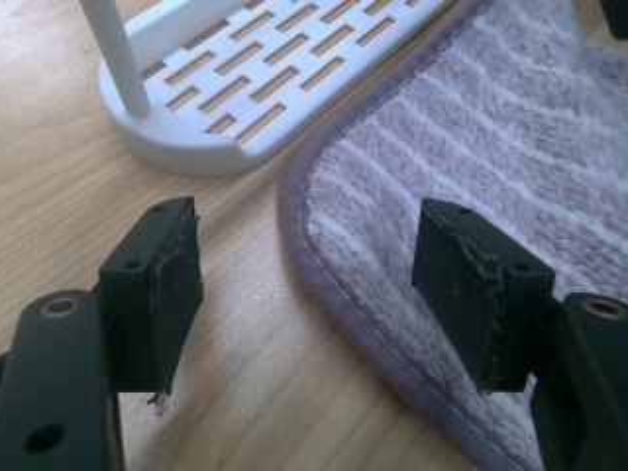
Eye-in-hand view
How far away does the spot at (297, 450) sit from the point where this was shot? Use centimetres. 10.3 centimetres
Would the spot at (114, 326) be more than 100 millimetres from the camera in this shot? nope
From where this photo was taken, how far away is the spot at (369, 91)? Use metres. 0.149 metres
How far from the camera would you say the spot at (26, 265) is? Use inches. 4.5 inches
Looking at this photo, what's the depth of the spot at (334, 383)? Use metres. 0.111 metres
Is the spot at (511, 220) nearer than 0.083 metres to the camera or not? nope
